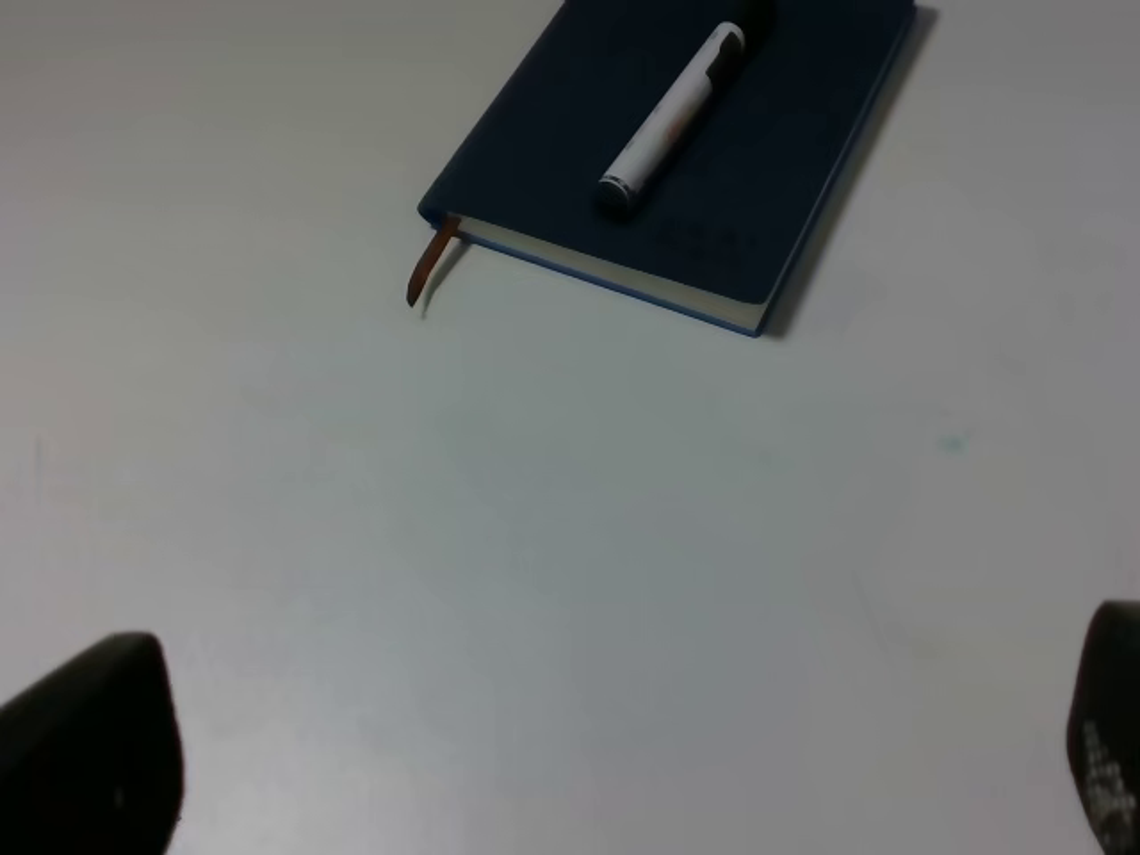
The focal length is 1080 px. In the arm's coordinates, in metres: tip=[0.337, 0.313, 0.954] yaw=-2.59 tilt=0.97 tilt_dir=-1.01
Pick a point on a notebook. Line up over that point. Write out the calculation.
Notebook: pixel (768, 180)
Spot straight below the gripper: below the picture
Gap right in the picture: about 0.071 m
Gap up in the picture: about 0.278 m
Picture right, in the arm's axes = (cos(yaw), sin(yaw)) = (cos(-2.59), sin(-2.59)) = (-0.852, -0.524)
Picture up, in the arm's axes = (-sin(yaw), cos(yaw)) = (0.524, -0.852)
Move = gap right * picture right + gap up * picture up = 0.071 * (-0.852, -0.524) + 0.278 * (0.524, -0.852) = (0.085, -0.274) m
Goal = tip + move = (0.337, 0.313) + (0.085, -0.274) = (0.422, 0.039) m
Distance to move = sqrt(0.085^2 + (-0.274)^2) = 0.287 m
Lined up before the move (within 0.02 m)? 0.287 >= 0.02, so no
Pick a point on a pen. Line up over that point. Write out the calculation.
Pen: pixel (675, 116)
Spot straight below the gripper: below the picture
Gap right in the picture: about 0.035 m
Gap up in the picture: about 0.301 m
Picture right, in the arm's axes = (cos(yaw), sin(yaw)) = (cos(-2.59), sin(-2.59)) = (-0.852, -0.524)
Picture up, in the arm's axes = (-sin(yaw), cos(yaw)) = (0.524, -0.852)
Move = gap right * picture right + gap up * picture up = 0.035 * (-0.852, -0.524) + 0.301 * (0.524, -0.852) = (0.128, -0.275) m
Goal = tip + move = (0.337, 0.313) + (0.128, -0.275) = (0.465, 0.038) m
Distance to move = sqrt(0.128^2 + (-0.275)^2) = 0.303 m
Lined up before the move (within 0.02 m)? 0.303 >= 0.02, so no
